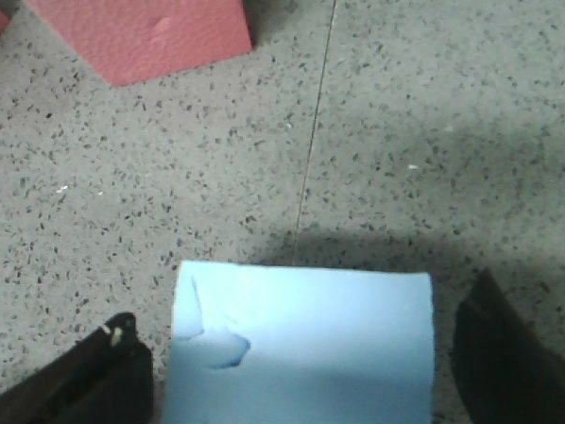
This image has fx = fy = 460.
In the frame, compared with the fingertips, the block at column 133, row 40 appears higher.
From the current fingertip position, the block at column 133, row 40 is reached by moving 0.058 m to the left, 0.071 m up and 0.079 m forward.
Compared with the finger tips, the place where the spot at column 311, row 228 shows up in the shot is higher.
